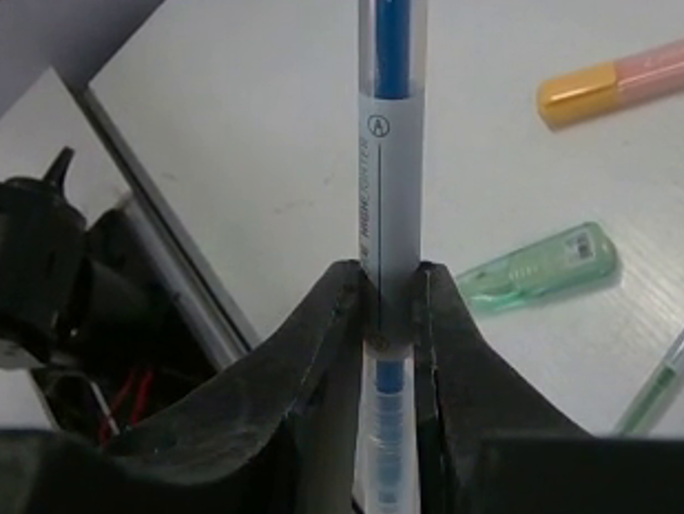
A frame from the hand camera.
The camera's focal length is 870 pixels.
| farther object (point (342, 211) | point (629, 357)) | Point (342, 211). |
| depth order point (162, 196) vs point (477, 266) - farther | Point (162, 196). |
| point (574, 455) depth from viewpoint | 34 mm. |
| point (470, 235) distance to camera | 451 mm. |
| point-to-point distance point (162, 196)–point (342, 211) | 155 mm. |
| true distance point (499, 182) to point (477, 266) | 47 mm. |
| point (499, 182) distance to camera | 453 mm. |
